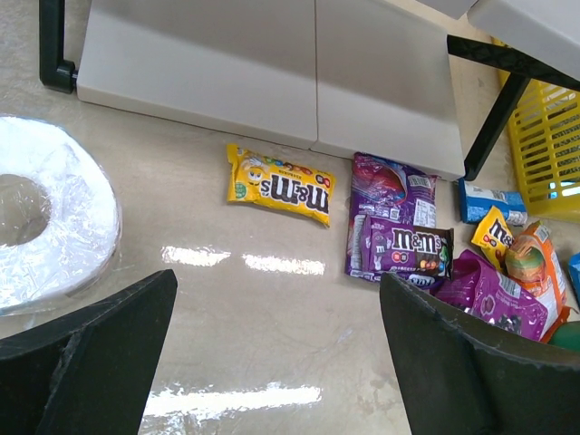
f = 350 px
> State the position of the blue packet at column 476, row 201 relative to the fingertips of the gripper as x, y, z values in centimeters, with the camera axes being x right, y down, z forward.
25.9, -5.1, 34.0
